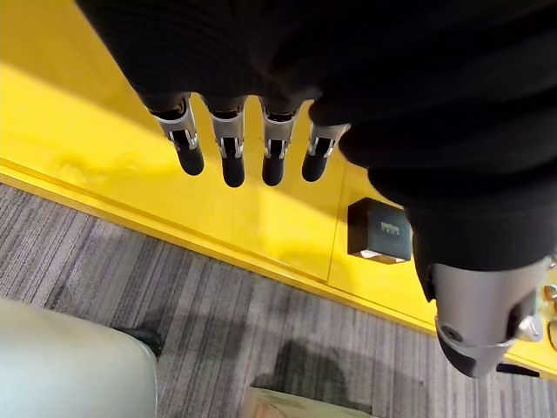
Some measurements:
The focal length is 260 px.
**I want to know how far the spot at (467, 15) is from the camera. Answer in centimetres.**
4.1 cm

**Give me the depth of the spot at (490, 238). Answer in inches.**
2.6 in

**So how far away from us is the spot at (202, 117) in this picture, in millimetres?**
451 mm

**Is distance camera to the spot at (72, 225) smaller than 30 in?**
yes

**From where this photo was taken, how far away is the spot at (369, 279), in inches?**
20.3 in

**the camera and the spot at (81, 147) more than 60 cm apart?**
no

